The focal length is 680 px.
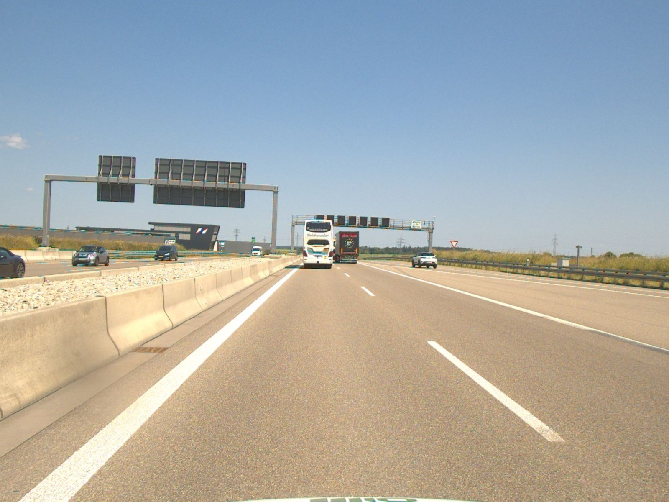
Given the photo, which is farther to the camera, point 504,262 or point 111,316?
point 504,262

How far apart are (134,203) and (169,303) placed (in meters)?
54.7

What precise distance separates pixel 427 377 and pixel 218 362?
9.51 feet

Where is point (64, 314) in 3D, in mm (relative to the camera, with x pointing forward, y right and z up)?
(7789, -3125, -705)

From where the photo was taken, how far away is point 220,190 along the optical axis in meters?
65.1

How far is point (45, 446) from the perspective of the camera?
518cm

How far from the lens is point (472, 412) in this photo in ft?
21.8

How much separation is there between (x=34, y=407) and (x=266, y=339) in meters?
5.56

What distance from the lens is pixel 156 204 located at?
6517 cm

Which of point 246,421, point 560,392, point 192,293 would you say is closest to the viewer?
point 246,421

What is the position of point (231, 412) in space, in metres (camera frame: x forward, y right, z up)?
(6.42, -0.99, -1.47)

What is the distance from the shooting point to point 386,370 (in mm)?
8969

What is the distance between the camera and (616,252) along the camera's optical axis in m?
51.7

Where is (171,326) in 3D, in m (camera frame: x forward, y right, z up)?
(12.73, -3.08, -1.37)

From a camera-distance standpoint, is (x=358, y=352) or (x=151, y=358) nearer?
(x=151, y=358)

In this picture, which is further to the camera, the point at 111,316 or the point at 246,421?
the point at 111,316

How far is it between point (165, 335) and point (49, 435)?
663 cm

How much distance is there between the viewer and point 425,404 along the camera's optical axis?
6.99 m

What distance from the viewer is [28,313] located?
8.04m

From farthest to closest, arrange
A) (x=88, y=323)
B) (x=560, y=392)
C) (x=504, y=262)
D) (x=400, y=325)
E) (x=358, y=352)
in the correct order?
(x=504, y=262) → (x=400, y=325) → (x=358, y=352) → (x=88, y=323) → (x=560, y=392)

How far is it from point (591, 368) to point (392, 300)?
12641mm

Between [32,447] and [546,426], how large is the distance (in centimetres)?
439

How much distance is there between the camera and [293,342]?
37.9ft
